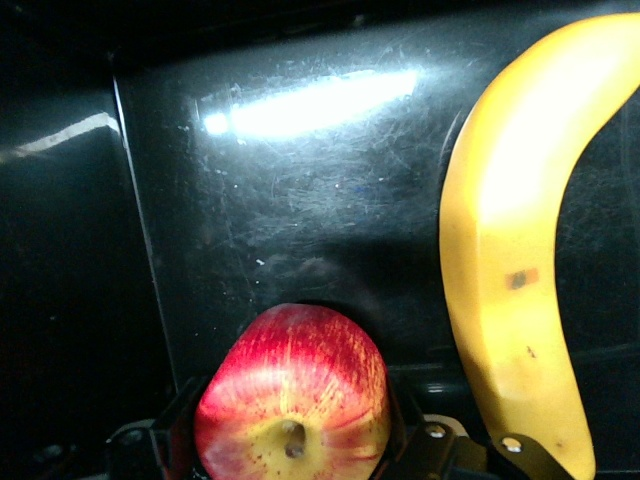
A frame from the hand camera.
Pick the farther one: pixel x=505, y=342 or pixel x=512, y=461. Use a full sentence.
Out of pixel x=505, y=342 and pixel x=512, y=461, the one further from the camera is pixel x=505, y=342.
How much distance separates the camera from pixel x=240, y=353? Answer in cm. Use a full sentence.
The distance from the camera to pixel x=240, y=353 comes out to 12.9 centimeters.
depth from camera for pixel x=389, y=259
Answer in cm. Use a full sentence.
The estimated depth of pixel x=389, y=259 from the camera is 17.0 centimeters.
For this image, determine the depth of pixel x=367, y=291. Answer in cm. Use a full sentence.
Seen from the camera, pixel x=367, y=291 lies at a depth of 17.4 centimeters.
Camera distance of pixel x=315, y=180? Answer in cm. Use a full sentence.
Seen from the camera, pixel x=315, y=180 lies at a depth of 16.8 centimeters.
